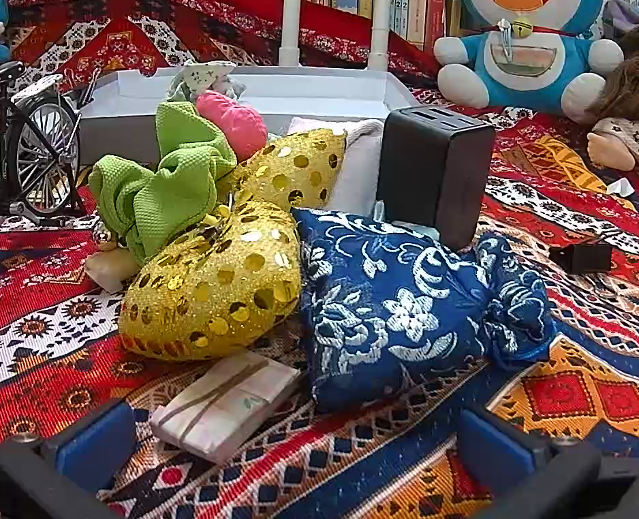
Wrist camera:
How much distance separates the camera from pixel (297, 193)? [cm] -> Pixel (297, 193) has a depth from the camera of 18.9 centimetres.
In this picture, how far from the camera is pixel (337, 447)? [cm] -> Along the camera's viewing axis, pixel (337, 447) is 13.7 centimetres out.
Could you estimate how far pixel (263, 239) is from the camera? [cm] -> Looking through the camera, pixel (263, 239) is about 14.5 centimetres away.
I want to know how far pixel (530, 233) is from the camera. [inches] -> The depth of pixel (530, 233) is 10.6 inches.
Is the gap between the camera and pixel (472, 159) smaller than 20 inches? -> Yes.
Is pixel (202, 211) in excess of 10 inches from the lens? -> No.
